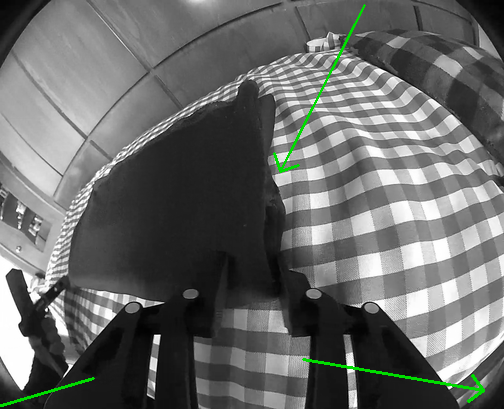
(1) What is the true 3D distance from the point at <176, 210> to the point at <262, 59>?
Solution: about 0.413m
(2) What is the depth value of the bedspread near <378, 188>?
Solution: about 0.114m
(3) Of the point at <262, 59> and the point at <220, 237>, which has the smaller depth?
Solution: the point at <220, 237>
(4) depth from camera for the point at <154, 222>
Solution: about 0.175m
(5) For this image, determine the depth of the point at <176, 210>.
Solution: about 0.168m
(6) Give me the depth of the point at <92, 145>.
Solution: about 0.509m
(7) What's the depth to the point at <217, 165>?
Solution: about 0.162m
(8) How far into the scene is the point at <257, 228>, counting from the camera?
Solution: about 0.124m
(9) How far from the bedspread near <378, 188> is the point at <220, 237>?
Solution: about 0.116m
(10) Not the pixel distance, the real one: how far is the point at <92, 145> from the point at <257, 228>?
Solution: about 0.753m
